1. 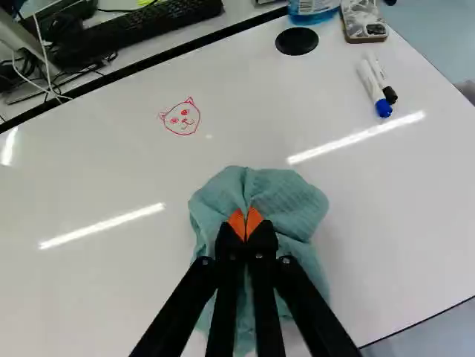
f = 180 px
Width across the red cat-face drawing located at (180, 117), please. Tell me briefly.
Approximately 0.070 meters.

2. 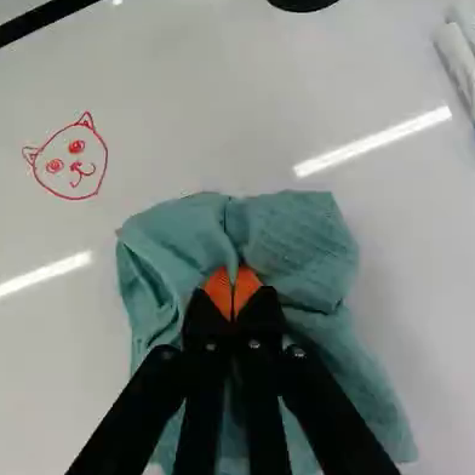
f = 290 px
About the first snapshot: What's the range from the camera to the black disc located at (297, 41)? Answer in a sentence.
I'd estimate 0.374 meters.

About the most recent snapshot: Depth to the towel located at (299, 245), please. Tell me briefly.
Around 0.173 meters.

